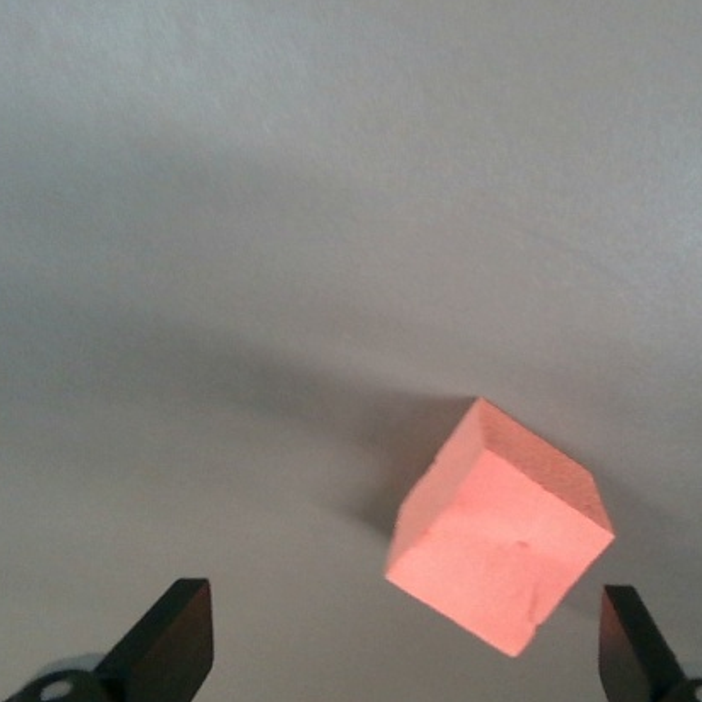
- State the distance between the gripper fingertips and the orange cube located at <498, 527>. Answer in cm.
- Roughly 7.1 centimetres.
